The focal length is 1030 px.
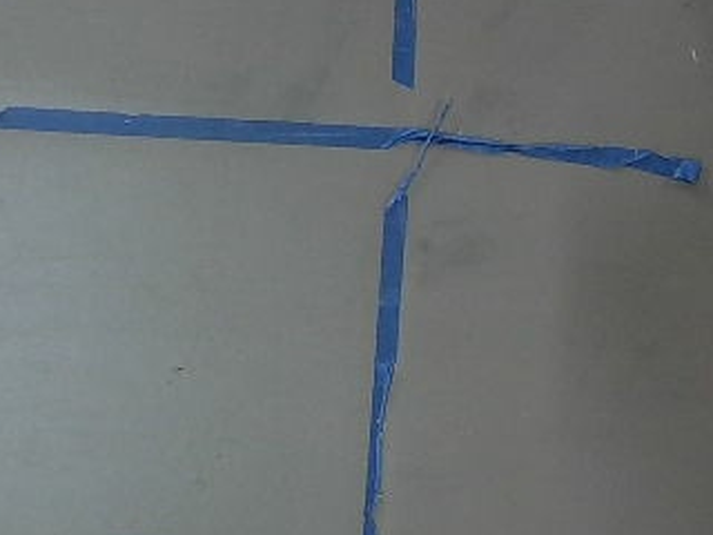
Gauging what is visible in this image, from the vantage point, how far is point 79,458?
48.7cm

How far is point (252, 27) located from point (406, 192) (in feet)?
0.328

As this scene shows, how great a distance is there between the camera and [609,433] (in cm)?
48.0

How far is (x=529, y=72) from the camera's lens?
451 millimetres

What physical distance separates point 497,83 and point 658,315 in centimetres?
12.9

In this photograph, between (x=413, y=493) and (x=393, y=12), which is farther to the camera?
(x=413, y=493)

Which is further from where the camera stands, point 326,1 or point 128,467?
point 128,467

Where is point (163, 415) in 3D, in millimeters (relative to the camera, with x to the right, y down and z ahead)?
(-88, 67, 483)

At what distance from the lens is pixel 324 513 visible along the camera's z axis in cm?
48.9

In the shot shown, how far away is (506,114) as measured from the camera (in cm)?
45.5

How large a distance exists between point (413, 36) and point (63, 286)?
193 mm

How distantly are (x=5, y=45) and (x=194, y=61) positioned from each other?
83mm

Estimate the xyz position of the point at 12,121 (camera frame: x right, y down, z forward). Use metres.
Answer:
(-0.152, -0.065, 0.460)

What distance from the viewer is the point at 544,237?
464 millimetres

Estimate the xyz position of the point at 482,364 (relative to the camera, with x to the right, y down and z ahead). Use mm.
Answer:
(58, 44, 475)

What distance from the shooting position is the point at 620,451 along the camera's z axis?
481 mm

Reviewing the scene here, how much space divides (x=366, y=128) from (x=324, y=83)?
0.027 meters

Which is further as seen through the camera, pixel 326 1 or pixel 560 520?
pixel 560 520

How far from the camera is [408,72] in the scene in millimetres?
452

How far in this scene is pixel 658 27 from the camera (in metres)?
0.446

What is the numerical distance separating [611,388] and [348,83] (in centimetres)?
18.5
